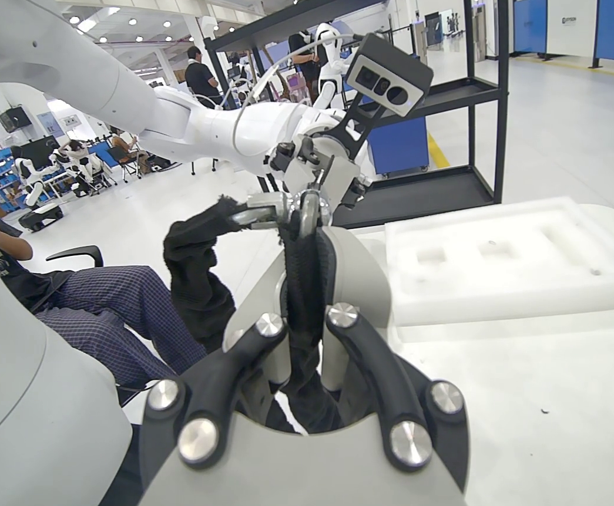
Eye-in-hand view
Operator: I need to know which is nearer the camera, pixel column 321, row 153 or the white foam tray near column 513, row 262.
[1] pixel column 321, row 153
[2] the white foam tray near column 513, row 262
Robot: [1] pixel column 321, row 153
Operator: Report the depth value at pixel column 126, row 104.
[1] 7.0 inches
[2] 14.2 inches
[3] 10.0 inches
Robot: [2] 14.2 inches
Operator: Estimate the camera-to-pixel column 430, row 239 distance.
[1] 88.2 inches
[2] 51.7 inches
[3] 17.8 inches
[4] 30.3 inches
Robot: [3] 17.8 inches
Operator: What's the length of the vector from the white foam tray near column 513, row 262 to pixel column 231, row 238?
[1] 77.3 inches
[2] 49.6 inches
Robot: [1] 77.3 inches
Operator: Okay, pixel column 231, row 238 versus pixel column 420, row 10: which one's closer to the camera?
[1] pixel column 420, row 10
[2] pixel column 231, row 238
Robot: [2] pixel column 231, row 238
